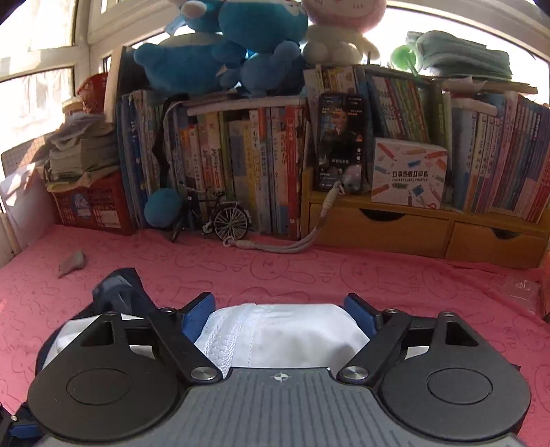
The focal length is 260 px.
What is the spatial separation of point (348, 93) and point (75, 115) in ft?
1.640

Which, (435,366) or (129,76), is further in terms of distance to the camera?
(129,76)

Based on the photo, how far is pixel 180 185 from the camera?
44.3 cm

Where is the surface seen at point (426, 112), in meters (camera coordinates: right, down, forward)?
(0.239, -0.205, 0.338)

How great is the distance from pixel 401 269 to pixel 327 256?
0.382ft

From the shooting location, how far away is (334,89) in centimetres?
35.5

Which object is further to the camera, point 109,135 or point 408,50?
point 109,135

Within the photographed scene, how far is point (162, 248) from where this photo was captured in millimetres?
430

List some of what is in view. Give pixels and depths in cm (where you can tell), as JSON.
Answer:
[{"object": "toy bicycle", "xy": [220, 220], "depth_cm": 44.8}, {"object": "white cord", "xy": [275, 246]}]

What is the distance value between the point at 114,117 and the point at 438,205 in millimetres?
578

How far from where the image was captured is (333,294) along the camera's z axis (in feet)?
1.059

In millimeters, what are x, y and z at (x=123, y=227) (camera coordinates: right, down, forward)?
(-333, -22, 474)

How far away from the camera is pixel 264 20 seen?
282 millimetres

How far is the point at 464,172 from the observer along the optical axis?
0.322 metres

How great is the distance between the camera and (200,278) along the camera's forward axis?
356 mm

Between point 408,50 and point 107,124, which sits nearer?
point 408,50

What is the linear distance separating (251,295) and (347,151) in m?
0.256

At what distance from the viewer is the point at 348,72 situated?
1.107 feet
